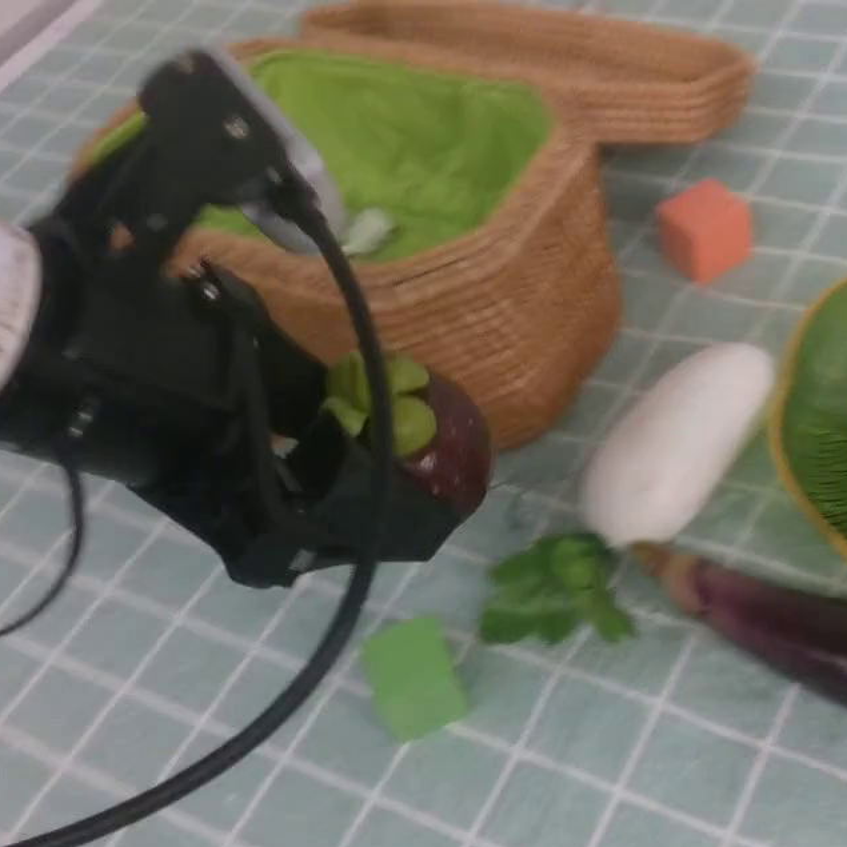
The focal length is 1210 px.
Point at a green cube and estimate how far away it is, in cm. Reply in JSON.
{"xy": [414, 672], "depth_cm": 50.6}
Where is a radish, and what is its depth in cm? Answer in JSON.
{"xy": [674, 439], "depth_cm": 53.9}
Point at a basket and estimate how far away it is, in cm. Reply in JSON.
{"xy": [515, 280], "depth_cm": 54.5}
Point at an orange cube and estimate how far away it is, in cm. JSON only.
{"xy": [706, 228], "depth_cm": 65.0}
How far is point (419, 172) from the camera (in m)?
0.69
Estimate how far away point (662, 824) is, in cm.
47.6
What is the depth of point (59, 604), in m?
0.61
